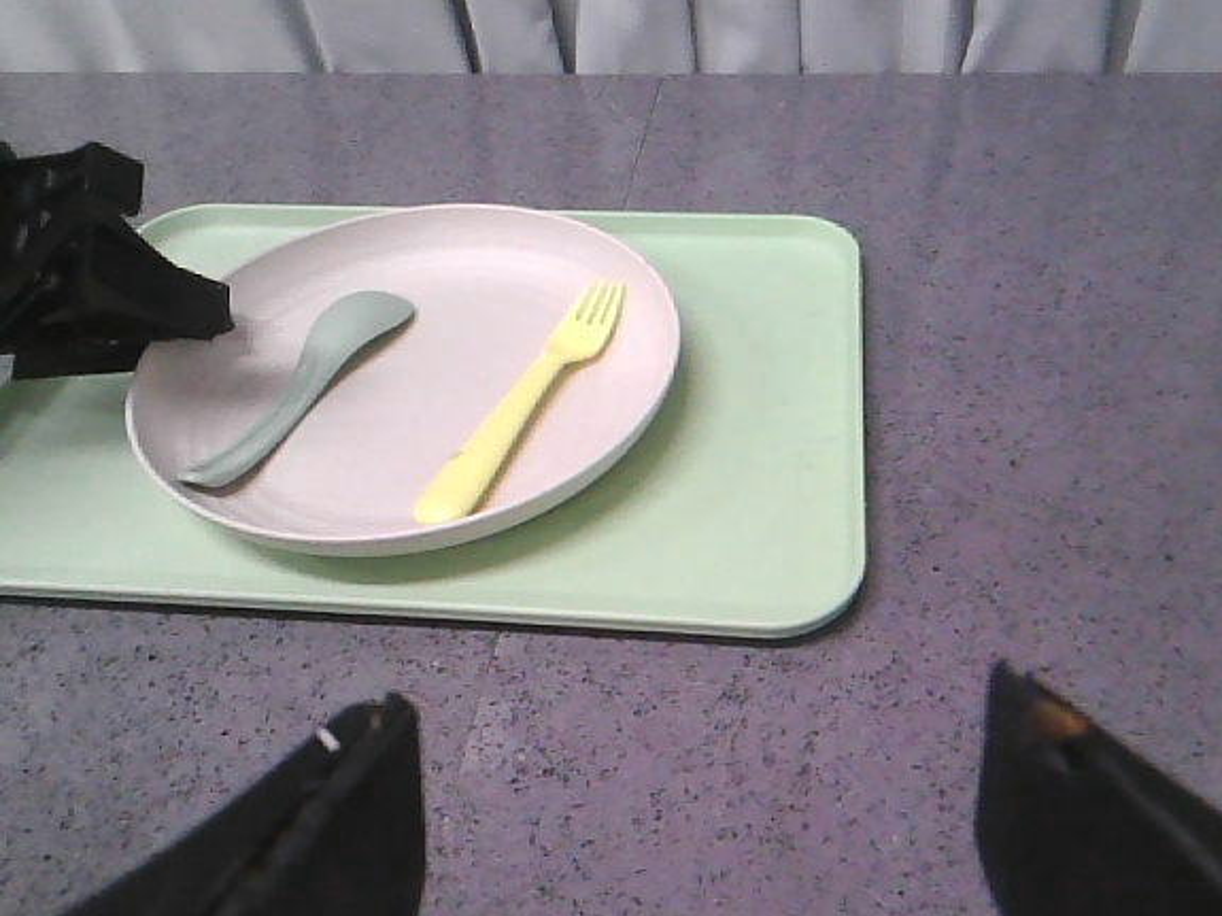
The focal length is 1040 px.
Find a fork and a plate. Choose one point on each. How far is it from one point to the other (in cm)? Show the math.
Fork: at (579, 338), depth ~ 47.3 cm
Plate: at (494, 275), depth ~ 51.3 cm
Gap in the image plane ~ 5.8 cm
Depth gap = 51.3 - 47.3 = 4.0 cm
Straight-line distance = sqrt(gap in the image plane**2 + depth gap**2) = sqrt(5.8**2 + 4.0**2) = 7.0 cm
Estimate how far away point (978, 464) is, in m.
0.420
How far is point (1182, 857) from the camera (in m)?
0.077
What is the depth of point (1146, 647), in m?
0.354
